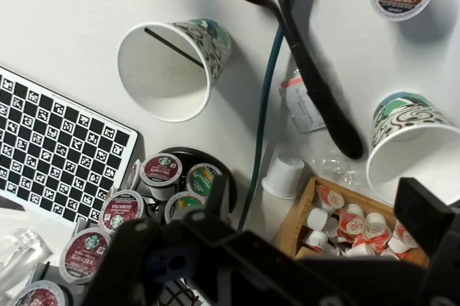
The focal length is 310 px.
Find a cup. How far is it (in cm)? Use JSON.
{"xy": [173, 54], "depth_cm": 34.0}
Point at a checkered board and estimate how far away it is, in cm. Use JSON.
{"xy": [56, 149], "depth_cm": 47.3}
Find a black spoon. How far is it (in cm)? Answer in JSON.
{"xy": [342, 131], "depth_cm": 35.7}
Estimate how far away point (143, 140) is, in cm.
46.6
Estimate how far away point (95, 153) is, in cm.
46.9
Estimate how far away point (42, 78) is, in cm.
44.6
